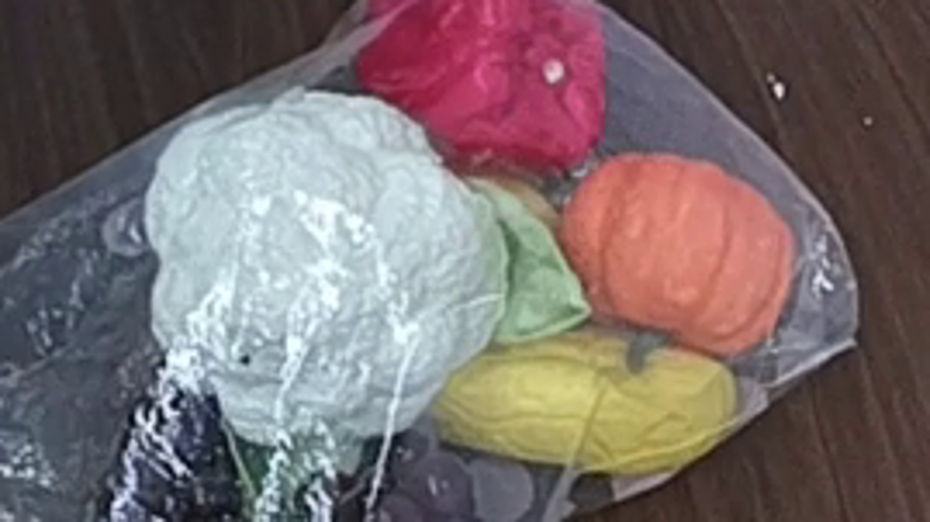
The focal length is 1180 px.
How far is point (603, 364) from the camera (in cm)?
35.8
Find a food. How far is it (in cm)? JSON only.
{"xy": [682, 250], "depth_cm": 34.5}
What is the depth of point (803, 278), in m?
0.359
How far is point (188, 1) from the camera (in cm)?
48.9
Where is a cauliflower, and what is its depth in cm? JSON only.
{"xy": [330, 267], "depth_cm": 32.5}
